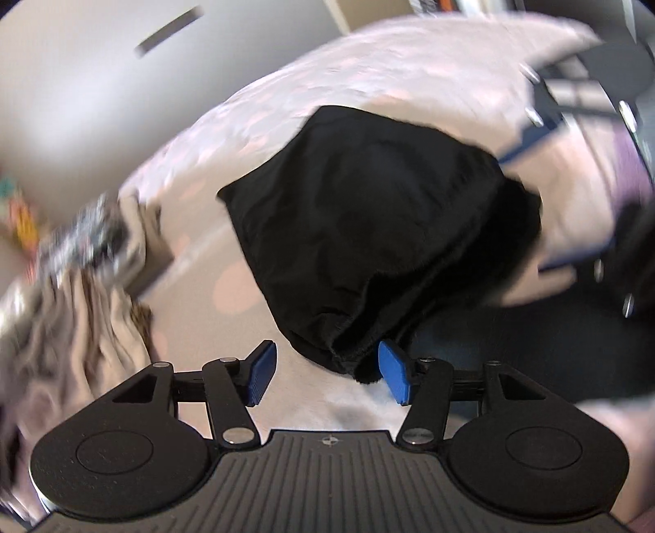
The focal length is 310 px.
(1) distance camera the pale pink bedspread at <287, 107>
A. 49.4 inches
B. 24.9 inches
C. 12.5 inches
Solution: B
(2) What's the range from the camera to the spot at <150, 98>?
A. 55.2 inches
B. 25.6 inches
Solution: A
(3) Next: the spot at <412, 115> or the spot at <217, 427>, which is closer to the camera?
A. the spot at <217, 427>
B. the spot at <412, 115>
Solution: A
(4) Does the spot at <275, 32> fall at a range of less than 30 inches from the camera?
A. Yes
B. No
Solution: B
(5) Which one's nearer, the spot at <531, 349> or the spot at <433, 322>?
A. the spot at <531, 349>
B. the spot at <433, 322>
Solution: A
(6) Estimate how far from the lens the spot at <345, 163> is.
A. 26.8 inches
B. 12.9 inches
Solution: B
